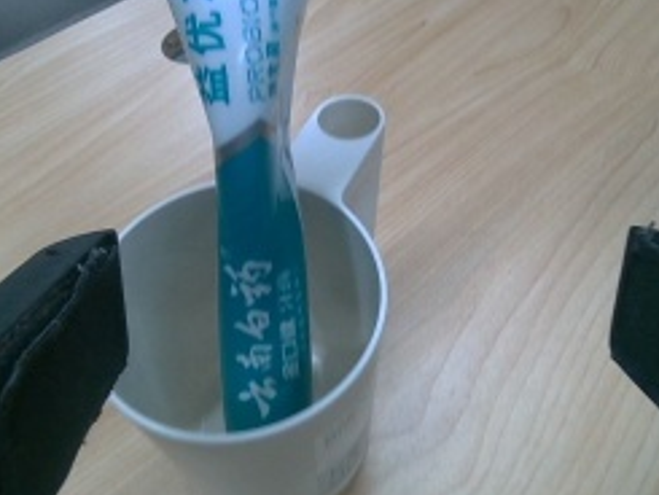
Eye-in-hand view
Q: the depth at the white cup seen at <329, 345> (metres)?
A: Close to 0.198 metres.
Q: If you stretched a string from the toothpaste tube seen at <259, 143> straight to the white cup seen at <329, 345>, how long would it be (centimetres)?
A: 9.4 centimetres or so.
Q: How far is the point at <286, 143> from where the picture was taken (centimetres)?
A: The camera is 13.4 centimetres from the point at <286, 143>.
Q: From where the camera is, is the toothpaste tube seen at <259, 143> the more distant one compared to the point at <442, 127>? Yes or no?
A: no
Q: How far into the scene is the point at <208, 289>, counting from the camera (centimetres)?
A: Looks like 18.7 centimetres.
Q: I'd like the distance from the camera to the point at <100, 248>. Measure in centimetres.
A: The depth is 8.6 centimetres.
